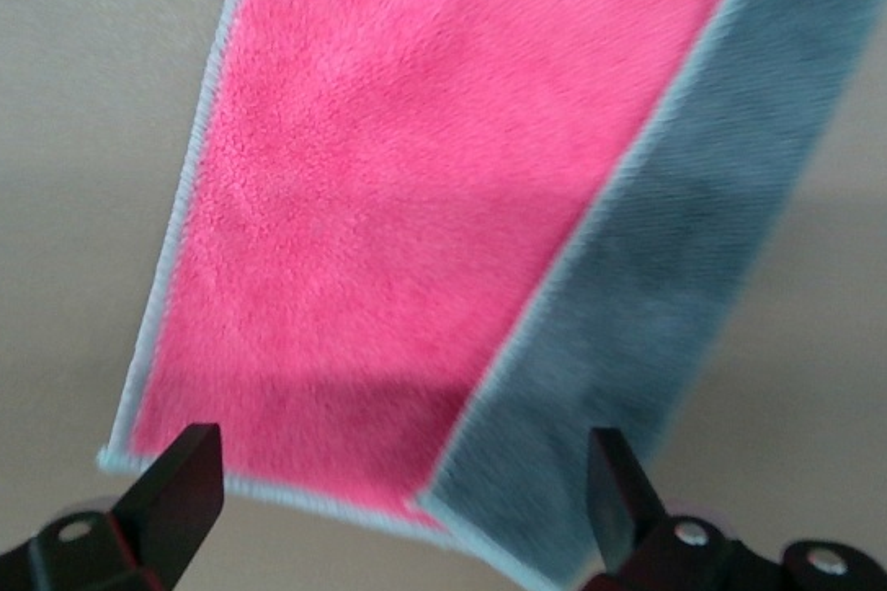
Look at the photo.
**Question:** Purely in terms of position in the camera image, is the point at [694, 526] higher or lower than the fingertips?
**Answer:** Lower

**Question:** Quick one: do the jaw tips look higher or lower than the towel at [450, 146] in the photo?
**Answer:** Lower

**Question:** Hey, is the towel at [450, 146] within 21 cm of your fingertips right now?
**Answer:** Yes

